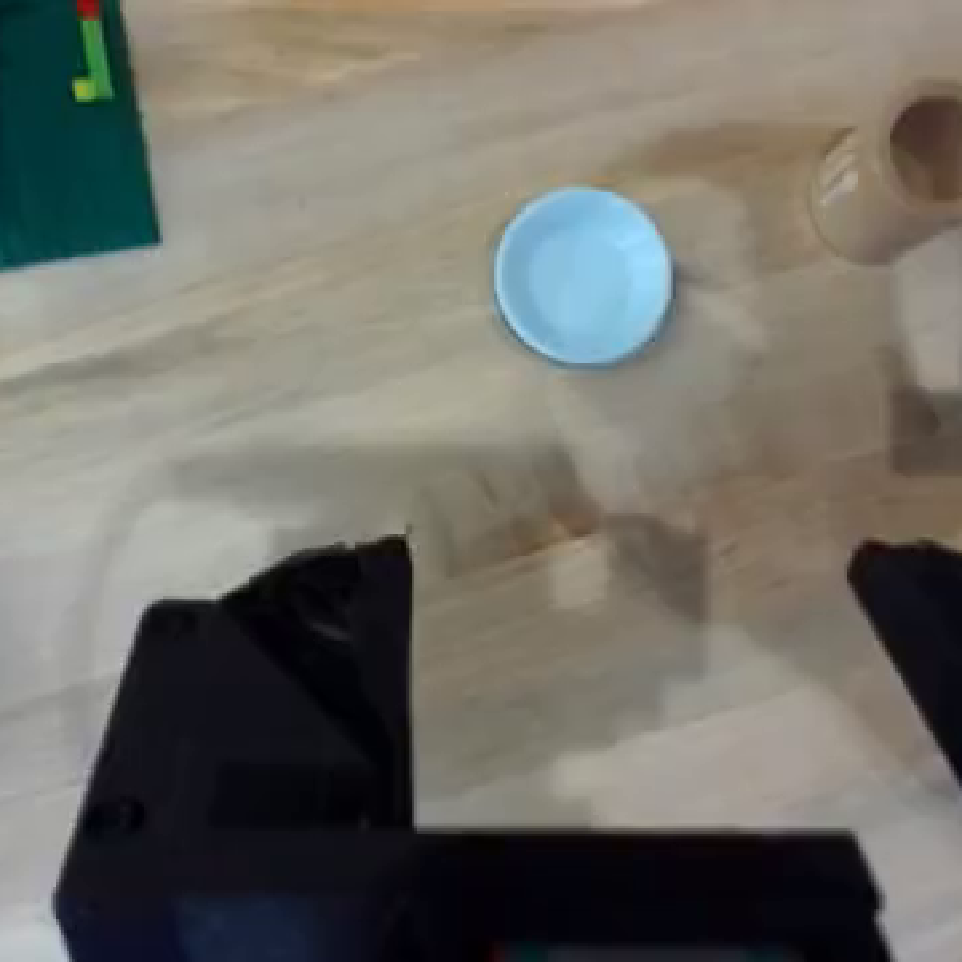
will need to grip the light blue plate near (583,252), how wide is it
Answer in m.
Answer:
0.079 meters
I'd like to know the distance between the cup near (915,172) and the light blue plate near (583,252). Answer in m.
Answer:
0.148 meters
